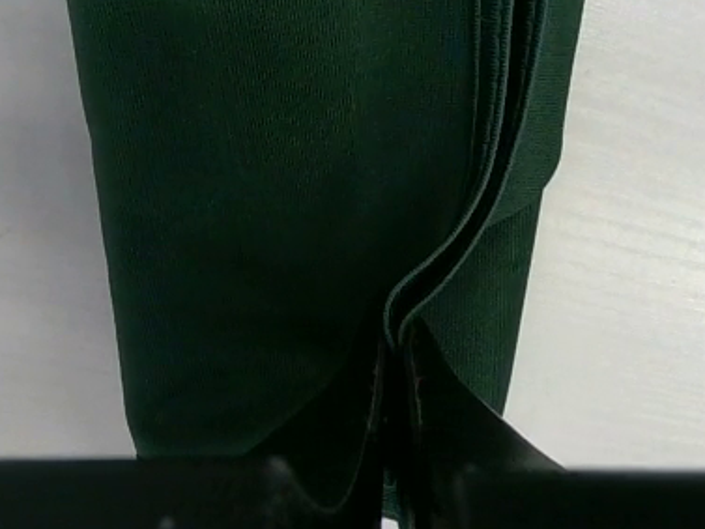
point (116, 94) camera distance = 12.7 cm
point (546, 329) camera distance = 16.2 cm
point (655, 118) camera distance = 14.0 cm
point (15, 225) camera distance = 14.2 cm
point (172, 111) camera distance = 12.8 cm
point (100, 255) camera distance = 14.6 cm
